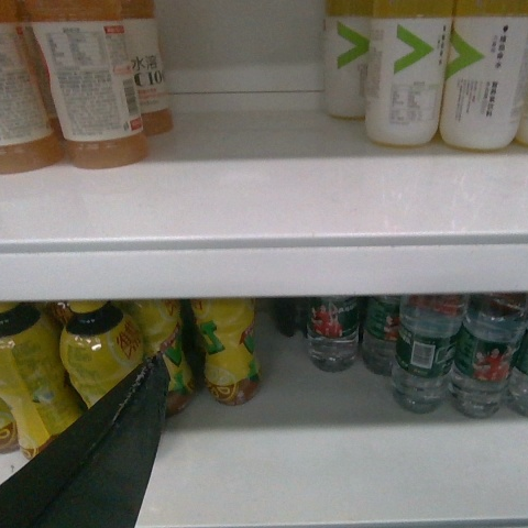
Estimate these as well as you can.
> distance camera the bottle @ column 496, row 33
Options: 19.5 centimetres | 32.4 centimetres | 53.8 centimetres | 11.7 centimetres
32.4 centimetres
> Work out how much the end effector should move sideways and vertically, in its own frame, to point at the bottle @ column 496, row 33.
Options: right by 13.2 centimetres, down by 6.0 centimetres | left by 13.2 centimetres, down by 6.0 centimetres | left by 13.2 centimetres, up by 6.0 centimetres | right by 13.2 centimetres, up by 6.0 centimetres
right by 13.2 centimetres, up by 6.0 centimetres
